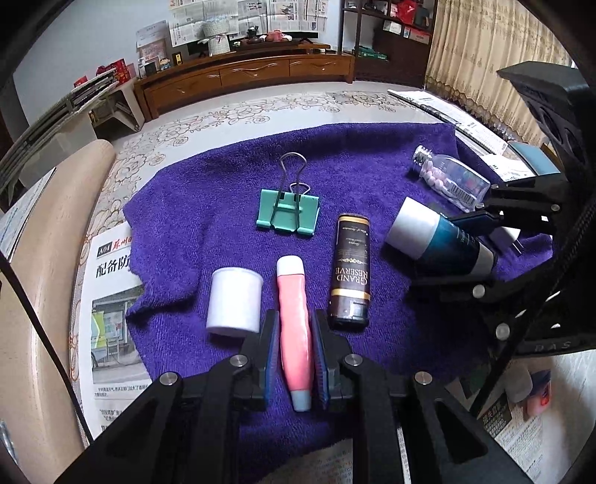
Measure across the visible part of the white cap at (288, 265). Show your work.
Physical span ≈ 1.6 cm
Edge pixels: (276, 266), (303, 264)
Span in the image = √((303 − 276)² + (266 − 264)²) = 27 px
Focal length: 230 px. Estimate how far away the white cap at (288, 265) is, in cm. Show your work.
Depth = focal length × physical span ÷ span in the image = 230 × 1.6 ÷ 27 = 13.6 cm
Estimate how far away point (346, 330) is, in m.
0.13
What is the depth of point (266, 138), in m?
0.18
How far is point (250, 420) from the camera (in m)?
0.09
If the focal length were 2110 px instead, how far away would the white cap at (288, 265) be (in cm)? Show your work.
Depth = focal length × physical span ÷ span in the image = 2110 × 1.6 ÷ 27 = 125.0 cm
